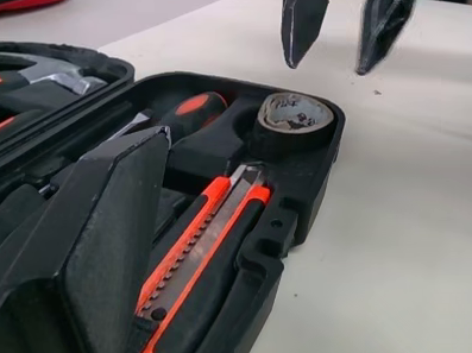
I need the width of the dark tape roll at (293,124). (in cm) Roughly 4.2 centimetres
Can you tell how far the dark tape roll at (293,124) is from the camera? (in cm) Roughly 26.1 centimetres
